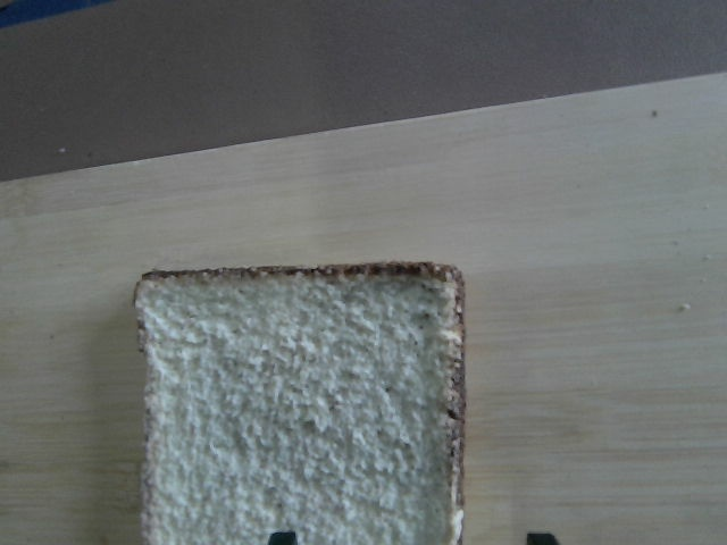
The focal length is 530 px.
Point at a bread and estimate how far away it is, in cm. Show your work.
Position in the image: (303, 396)
Opposite edges: (145, 404), (464, 404)
Apparent size = 464 - 145 = 319 px
Physical size ≈ 11.2 cm
Depth = focal length × physical size / apparent size = 530 × 11.2 / 319 = 18.6 cm
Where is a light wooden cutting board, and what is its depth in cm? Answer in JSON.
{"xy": [576, 207], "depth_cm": 16.8}
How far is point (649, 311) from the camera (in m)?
0.162
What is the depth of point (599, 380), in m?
0.163
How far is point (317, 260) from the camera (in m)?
0.184
